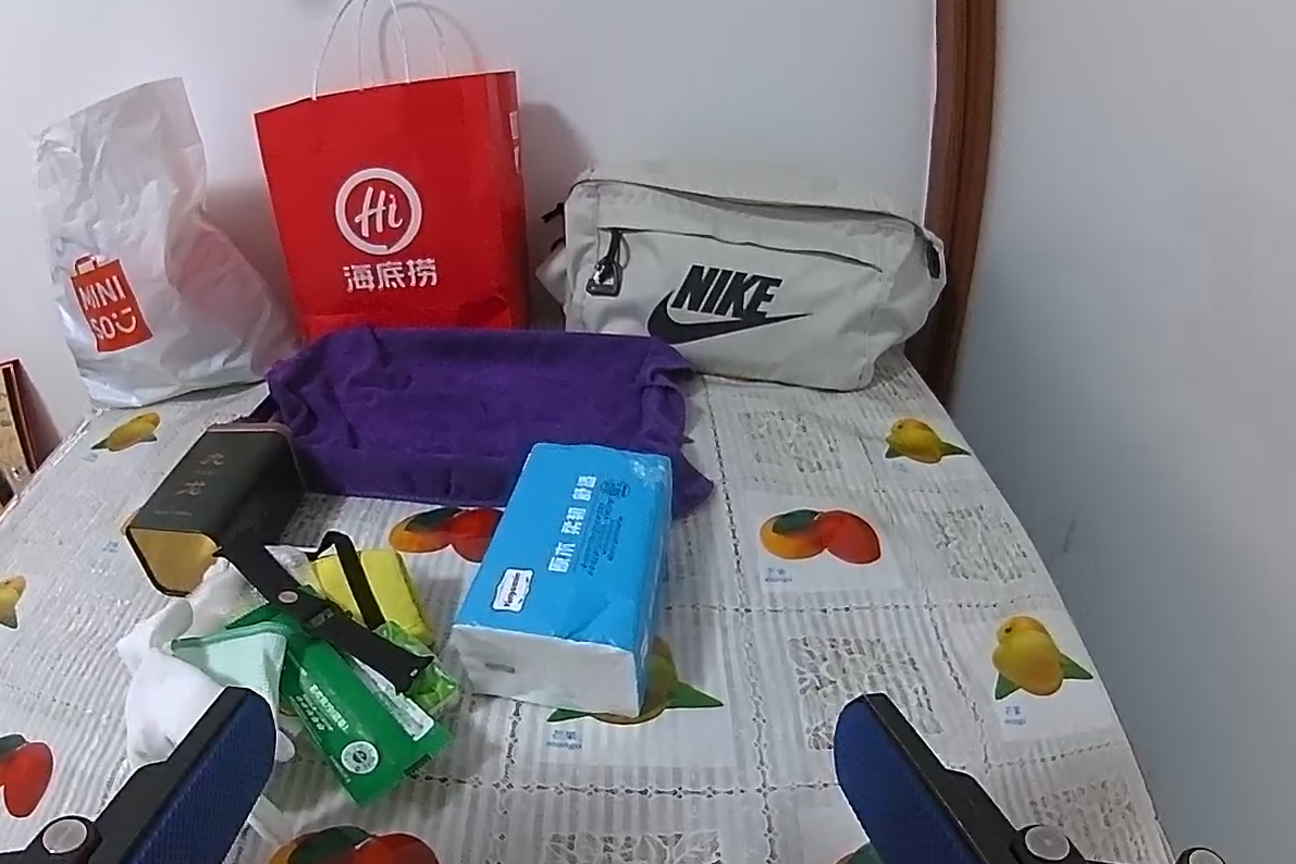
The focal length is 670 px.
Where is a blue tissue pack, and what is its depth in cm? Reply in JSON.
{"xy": [554, 620], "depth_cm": 30.6}
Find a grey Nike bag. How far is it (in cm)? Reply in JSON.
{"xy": [766, 272], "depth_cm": 54.2}
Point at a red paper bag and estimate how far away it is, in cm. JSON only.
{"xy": [391, 183], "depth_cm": 54.5}
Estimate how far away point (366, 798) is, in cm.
26.6
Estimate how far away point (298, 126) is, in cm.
51.5
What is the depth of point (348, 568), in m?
0.366
